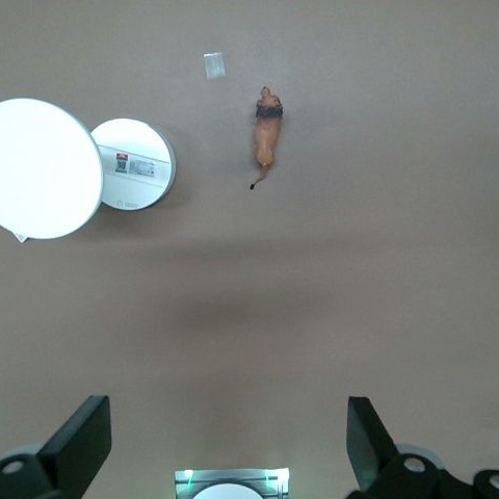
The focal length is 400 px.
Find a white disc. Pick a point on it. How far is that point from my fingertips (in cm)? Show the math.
Where the fingertips would meet: at (230, 406), depth: about 16.4 cm
White disc: at (31, 158), depth: about 33.5 cm
Forward = object depth - fingertip depth = 33.5 - 16.4 = 17.1 cm
Right of the fingertips: about -17.7 cm
Down from the fingertips: about -14.2 cm
Straight-line distance = sqrt(forward^2 + right^2 + down^2) = sqrt(17.1^2 + (-17.7)^2 + (-14.2)^2) = 28.4 cm
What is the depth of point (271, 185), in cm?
57.0
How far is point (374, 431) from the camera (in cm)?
12.1
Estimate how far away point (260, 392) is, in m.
0.652
